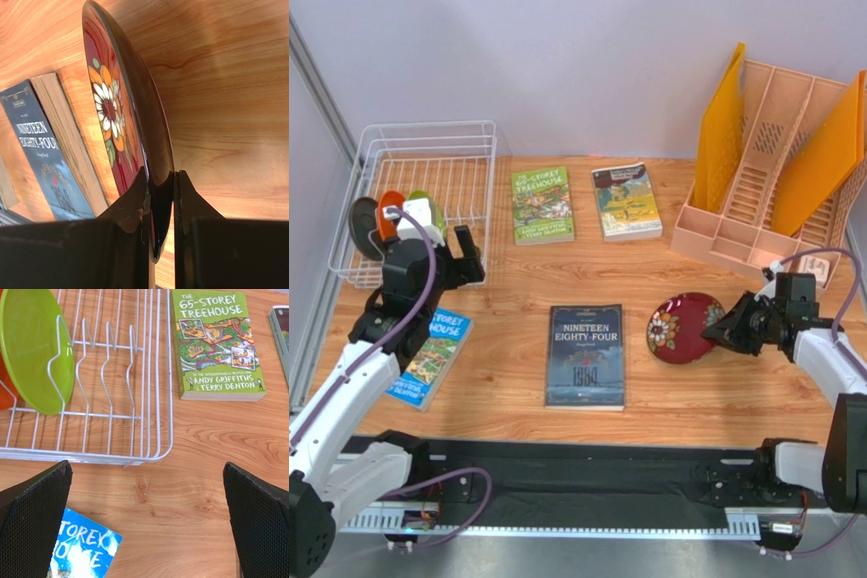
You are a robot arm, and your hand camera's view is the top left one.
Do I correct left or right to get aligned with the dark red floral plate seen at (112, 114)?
left

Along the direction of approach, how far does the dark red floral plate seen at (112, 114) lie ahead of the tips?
5.6 centimetres

